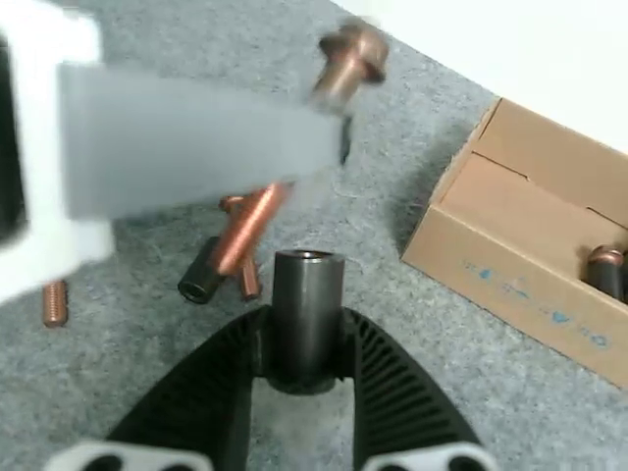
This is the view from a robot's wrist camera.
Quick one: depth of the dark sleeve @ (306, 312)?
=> Close to 0.119 m.
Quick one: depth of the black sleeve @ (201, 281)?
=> Close to 0.225 m.
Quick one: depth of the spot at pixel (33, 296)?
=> Close to 0.216 m.
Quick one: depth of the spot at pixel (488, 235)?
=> Close to 0.232 m.
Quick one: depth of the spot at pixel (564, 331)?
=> Close to 0.243 m.
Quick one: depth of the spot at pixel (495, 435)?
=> Close to 0.215 m.
